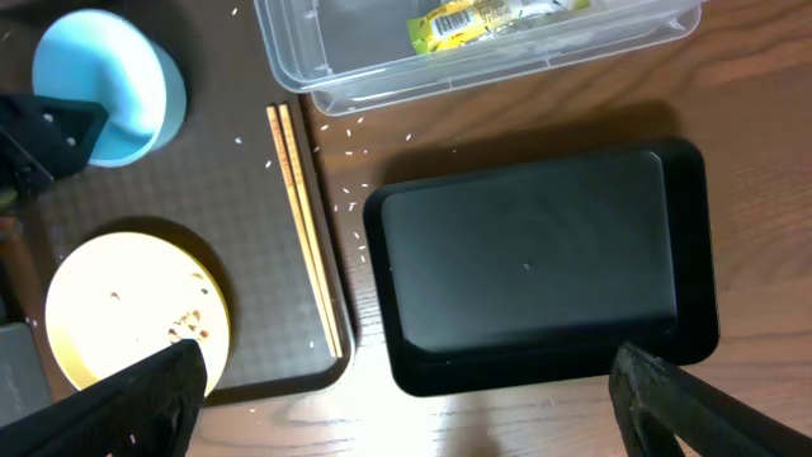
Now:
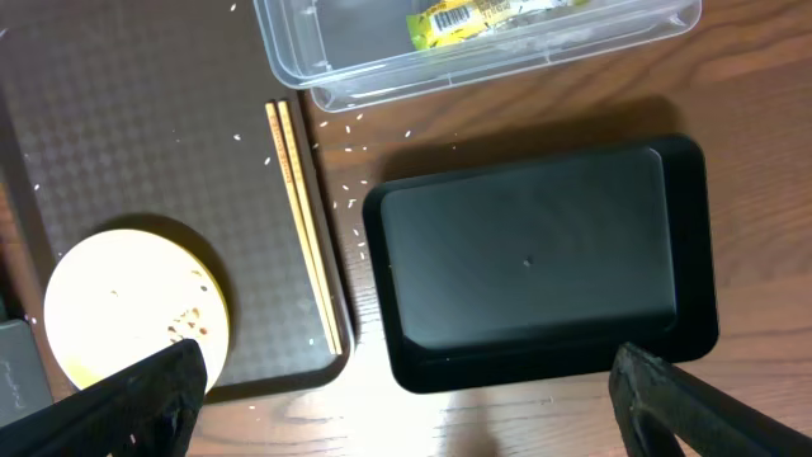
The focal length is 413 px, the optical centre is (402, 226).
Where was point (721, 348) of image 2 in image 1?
[722, 351]
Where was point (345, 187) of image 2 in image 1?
[346, 190]
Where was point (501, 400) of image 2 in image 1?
[502, 403]
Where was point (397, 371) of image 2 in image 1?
[397, 374]
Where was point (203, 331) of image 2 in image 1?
[204, 334]
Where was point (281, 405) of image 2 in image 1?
[281, 408]
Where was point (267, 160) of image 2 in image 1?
[268, 163]
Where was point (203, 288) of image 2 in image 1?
[204, 291]
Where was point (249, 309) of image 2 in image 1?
[249, 311]
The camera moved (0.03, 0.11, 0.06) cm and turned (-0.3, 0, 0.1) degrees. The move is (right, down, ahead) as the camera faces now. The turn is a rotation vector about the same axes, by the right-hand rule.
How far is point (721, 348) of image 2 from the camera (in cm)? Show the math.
Match in image 1: (722, 351)
Lens distortion: small
Corrected for the turn = (722, 351) rotated by (0.3, 0, -0.1) degrees = (722, 348)
Shift in x = 722 - 721 = 1 px, too small to triangulate
Depth: about 36.9 cm
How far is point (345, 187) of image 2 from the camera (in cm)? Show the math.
Match in image 1: (346, 190)
Lens distortion: small
Corrected for the turn = (346, 190) rotated by (0.3, 0, -0.1) degrees = (346, 188)
Shift in x = 346 - 345 = 1 px, too small to triangulate
Depth: about 37.7 cm
